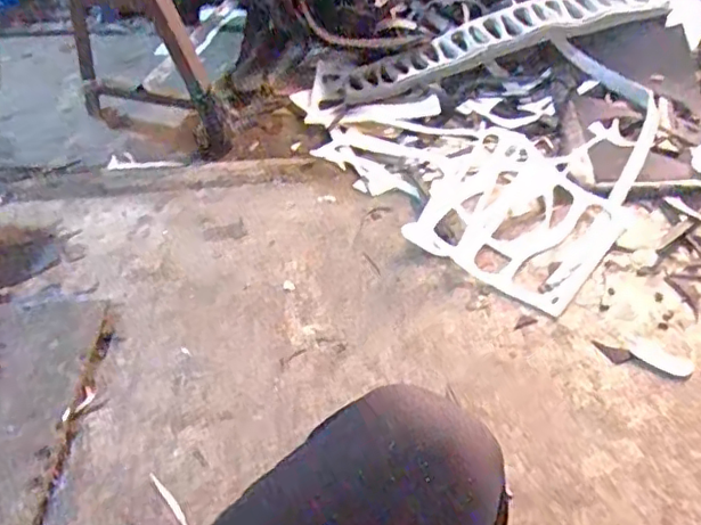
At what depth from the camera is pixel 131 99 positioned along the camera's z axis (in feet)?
4.070

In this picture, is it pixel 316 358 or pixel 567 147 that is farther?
pixel 567 147

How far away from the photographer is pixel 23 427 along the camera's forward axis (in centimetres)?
81.5

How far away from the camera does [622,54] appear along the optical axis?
49.23 inches

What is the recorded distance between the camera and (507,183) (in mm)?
1066

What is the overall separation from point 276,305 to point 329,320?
87 mm

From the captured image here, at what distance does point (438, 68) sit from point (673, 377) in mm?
762

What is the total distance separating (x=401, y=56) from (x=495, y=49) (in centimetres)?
19.2

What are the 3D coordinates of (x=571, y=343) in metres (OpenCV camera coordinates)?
(0.295, 0.108, 0.866)

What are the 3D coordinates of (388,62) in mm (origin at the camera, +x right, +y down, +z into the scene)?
(79, -421, 1363)

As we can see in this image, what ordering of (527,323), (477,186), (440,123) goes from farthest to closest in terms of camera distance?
(440,123)
(477,186)
(527,323)

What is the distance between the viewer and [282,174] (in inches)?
45.19

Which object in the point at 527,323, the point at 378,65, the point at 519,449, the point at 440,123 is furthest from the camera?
the point at 378,65

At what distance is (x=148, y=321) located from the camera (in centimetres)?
93.0

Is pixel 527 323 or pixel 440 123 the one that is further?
pixel 440 123

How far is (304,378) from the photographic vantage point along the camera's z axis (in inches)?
33.92

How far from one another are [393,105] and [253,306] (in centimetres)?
53.4

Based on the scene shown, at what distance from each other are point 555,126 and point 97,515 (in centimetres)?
96.3

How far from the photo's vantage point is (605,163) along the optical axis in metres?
1.085

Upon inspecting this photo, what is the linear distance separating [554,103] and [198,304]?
764 millimetres

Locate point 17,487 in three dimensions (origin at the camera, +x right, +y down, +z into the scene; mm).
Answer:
(-383, 259, 750)

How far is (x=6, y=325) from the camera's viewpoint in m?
0.944

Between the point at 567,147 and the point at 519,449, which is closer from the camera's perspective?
the point at 519,449
